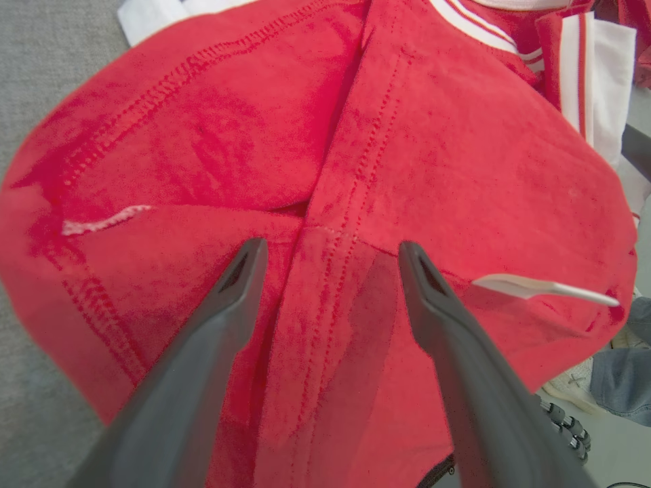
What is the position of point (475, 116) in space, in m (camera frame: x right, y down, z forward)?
(0.067, -0.057, 0.145)

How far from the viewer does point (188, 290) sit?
0.10 m

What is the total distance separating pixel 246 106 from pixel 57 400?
10.7cm

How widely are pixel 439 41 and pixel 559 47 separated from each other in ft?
0.30

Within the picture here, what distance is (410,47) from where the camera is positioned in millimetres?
135

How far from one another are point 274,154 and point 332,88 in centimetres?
3.9

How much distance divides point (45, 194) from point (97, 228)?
1.5 centimetres

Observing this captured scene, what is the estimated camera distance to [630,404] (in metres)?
0.62

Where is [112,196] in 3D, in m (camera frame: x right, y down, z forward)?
(-0.064, -0.014, 0.097)

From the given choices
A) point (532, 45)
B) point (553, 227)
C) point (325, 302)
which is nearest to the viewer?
point (325, 302)

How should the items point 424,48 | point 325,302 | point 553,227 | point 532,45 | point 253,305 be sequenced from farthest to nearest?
point 532,45
point 553,227
point 424,48
point 325,302
point 253,305

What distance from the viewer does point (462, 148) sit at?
143 mm

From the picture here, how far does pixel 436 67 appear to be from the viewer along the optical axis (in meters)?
0.14

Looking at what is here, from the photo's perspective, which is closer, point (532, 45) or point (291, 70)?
point (291, 70)

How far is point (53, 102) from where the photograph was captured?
97mm

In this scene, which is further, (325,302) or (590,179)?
(590,179)

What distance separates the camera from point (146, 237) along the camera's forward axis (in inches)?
3.80

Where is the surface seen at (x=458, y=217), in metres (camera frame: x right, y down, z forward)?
(0.056, -0.011, 0.142)

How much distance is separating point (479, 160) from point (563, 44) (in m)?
0.10

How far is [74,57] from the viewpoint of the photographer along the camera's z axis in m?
0.10

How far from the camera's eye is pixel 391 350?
12.3cm

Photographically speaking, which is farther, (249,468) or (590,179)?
(590,179)

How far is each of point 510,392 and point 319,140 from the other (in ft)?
0.33
